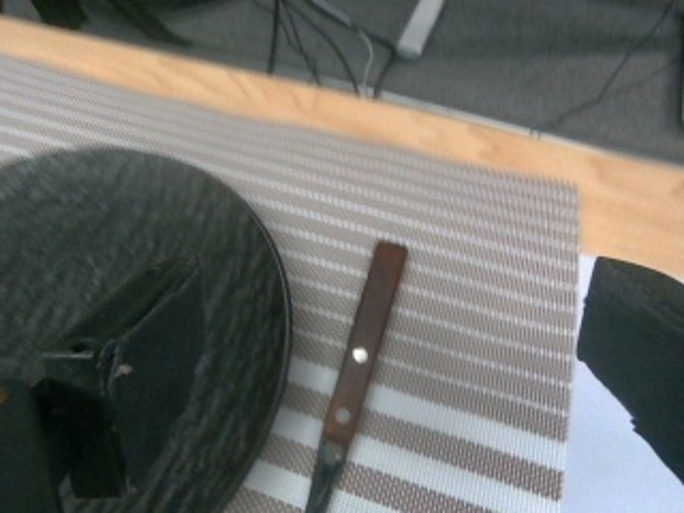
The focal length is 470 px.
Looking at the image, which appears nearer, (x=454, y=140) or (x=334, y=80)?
(x=454, y=140)

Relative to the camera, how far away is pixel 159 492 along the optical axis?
0.560 ft

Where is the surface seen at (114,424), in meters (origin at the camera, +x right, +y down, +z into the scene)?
(-0.031, 0.023, 0.062)

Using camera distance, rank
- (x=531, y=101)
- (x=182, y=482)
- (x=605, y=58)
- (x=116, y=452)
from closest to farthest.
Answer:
(x=116, y=452), (x=182, y=482), (x=531, y=101), (x=605, y=58)

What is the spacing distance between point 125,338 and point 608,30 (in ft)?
5.41

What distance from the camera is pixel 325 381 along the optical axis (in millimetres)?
206

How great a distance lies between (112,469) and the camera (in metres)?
0.06

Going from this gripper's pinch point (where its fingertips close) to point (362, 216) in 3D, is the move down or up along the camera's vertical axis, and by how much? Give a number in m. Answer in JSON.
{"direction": "up", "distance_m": 0.028}

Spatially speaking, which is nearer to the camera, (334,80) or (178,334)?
(178,334)

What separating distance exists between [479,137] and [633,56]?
1.30m

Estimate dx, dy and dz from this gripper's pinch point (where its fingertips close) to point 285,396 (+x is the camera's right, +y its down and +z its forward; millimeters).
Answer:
(-34, 55, 91)

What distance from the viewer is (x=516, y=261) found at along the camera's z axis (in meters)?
0.24

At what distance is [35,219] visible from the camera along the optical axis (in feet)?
0.76

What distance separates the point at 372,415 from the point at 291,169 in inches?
5.70

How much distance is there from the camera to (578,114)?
1177mm

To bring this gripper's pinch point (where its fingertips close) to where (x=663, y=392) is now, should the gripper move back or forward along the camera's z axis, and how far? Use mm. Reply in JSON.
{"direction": "back", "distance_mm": 40}

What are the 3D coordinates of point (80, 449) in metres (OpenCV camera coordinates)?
(-0.036, 0.027, 0.064)

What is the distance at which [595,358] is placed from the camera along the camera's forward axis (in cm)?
8.8

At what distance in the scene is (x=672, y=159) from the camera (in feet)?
3.62

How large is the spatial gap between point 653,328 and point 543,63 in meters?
1.41

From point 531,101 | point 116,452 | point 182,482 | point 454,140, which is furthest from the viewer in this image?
point 531,101

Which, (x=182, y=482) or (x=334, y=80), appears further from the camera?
(x=334, y=80)

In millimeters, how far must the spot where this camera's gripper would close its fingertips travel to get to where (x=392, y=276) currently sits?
111

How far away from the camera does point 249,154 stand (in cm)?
27.8

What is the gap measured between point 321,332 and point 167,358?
5.72 inches

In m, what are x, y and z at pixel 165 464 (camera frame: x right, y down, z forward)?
(-0.067, 0.079, 0.177)

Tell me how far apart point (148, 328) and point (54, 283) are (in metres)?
0.18
